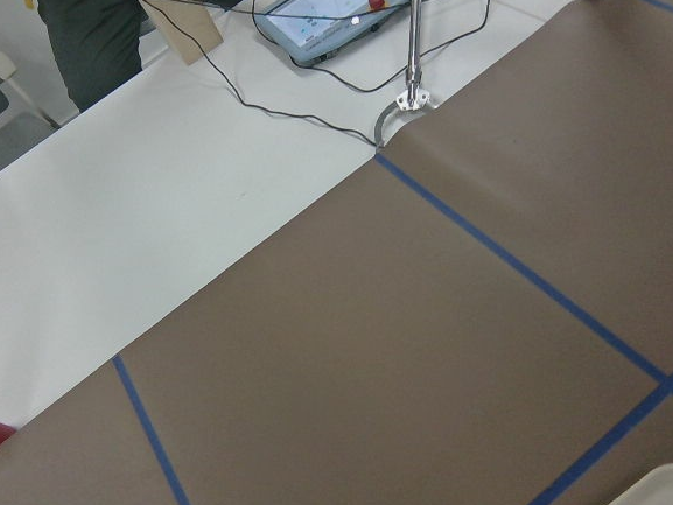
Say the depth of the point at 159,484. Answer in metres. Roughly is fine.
Around 0.53 metres.
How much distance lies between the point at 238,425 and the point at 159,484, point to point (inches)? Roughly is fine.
Best guess: 4 inches.
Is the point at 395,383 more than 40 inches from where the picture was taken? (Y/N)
N.
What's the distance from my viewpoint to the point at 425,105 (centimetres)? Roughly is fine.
Somewhere near 84 centimetres.
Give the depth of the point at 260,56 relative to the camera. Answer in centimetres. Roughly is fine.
The point at 260,56 sits about 105 centimetres away.
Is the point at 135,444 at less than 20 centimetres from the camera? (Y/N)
N.
